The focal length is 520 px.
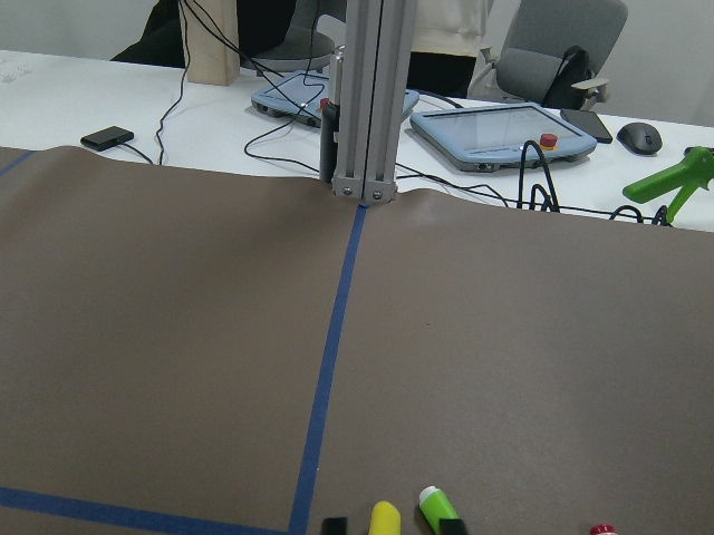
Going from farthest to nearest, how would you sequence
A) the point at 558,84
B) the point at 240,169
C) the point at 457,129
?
the point at 558,84 → the point at 457,129 → the point at 240,169

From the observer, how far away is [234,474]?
30.4cm

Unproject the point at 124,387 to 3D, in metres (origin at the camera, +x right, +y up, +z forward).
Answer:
(-0.157, -0.079, 0.348)

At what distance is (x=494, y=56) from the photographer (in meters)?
2.257

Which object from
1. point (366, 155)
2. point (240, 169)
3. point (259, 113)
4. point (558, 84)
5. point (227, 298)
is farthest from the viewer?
point (558, 84)

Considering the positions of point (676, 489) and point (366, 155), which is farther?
point (366, 155)

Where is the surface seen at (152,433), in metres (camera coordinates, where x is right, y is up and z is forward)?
(-0.127, -0.102, 0.322)

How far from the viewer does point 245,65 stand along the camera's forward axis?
1303mm

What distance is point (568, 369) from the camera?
39.3 cm

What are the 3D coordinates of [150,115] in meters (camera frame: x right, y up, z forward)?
(-0.403, 0.301, 1.008)

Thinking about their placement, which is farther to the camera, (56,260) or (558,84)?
(558,84)

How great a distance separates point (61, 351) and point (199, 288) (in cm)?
11.1

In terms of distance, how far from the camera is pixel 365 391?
1.186ft

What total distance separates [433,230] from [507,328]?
0.492 ft

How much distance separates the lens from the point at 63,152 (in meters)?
0.605

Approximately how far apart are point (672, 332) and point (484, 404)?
0.197 metres

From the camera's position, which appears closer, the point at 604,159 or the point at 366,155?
the point at 366,155

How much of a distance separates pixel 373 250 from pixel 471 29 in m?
0.986

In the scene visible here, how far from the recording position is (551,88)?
2.075 metres

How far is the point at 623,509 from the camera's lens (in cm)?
30.4

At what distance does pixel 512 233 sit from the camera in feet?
1.784

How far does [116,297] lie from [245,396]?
152 millimetres

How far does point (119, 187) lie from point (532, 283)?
43.8cm
